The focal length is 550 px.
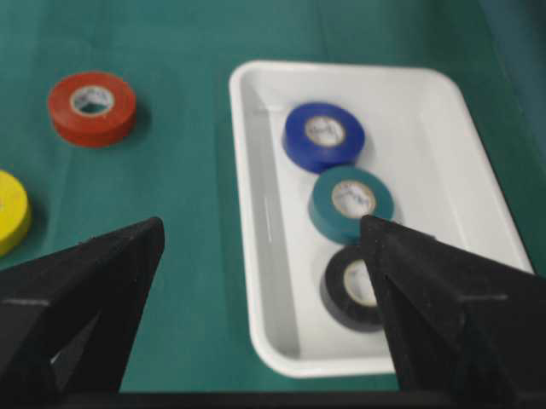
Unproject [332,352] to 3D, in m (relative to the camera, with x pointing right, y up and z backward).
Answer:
(0.046, -0.101, -0.402)

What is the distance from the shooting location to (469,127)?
1.652 feet

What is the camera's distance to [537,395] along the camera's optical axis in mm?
78

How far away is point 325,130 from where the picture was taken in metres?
0.523

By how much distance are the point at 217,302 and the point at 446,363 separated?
305 mm

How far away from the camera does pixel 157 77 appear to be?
53.1 cm

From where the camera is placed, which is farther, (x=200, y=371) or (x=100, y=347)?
(x=200, y=371)

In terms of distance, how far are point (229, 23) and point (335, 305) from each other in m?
0.341

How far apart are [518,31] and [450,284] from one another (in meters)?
0.620

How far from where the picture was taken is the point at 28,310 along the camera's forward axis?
8.8 cm

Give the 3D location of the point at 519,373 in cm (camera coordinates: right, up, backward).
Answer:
(3.5, -2.3, -7.8)

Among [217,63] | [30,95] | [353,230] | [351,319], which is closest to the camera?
[351,319]

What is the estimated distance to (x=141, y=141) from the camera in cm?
48.5

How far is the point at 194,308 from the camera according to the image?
40.6cm

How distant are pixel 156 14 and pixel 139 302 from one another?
506 millimetres

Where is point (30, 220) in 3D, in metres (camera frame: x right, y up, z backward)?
(-0.182, -0.005, -0.421)

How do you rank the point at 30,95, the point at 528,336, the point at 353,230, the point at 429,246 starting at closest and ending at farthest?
the point at 528,336
the point at 429,246
the point at 353,230
the point at 30,95

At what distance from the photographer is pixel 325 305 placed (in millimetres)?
419

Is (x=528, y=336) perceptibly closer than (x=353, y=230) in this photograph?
Yes

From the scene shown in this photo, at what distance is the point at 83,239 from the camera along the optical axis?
423 millimetres

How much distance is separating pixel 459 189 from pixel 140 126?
0.292 metres

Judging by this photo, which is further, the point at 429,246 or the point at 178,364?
the point at 178,364
